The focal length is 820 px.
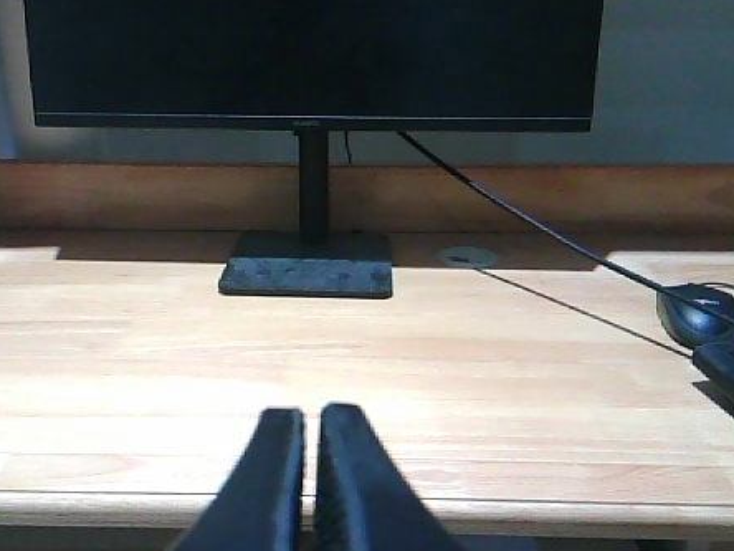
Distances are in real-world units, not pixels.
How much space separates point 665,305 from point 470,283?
0.595ft

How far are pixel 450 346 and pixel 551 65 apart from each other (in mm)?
285

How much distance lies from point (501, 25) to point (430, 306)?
26.9cm

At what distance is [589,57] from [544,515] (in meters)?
0.451

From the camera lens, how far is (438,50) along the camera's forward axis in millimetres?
773

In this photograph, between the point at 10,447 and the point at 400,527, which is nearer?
the point at 400,527

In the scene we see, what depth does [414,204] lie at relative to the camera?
97.3cm

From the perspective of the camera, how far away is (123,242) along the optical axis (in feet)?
3.039

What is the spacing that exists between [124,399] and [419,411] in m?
0.218

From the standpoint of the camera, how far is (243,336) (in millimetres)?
706

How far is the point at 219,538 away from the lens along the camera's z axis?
3.28 inches

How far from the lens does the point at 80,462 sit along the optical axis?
1.734 feet

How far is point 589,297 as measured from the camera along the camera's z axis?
2.679ft

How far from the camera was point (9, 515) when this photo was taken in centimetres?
49.7

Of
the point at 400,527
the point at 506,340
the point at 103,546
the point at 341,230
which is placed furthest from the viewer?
the point at 341,230

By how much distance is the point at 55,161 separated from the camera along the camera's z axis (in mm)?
948

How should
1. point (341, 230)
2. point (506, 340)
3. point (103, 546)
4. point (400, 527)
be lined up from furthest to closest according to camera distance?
point (341, 230) > point (506, 340) > point (103, 546) > point (400, 527)

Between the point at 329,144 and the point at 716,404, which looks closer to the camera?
the point at 716,404

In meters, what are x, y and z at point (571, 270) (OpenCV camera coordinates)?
(0.213, -0.005, 0.882)

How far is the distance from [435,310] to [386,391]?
16.3 cm

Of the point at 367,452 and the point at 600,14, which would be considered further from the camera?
the point at 600,14

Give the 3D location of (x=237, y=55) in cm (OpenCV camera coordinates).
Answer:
(-12.4, -21.0, 77.5)

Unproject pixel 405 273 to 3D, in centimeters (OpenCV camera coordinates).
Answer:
(4.0, -0.2, 85.5)
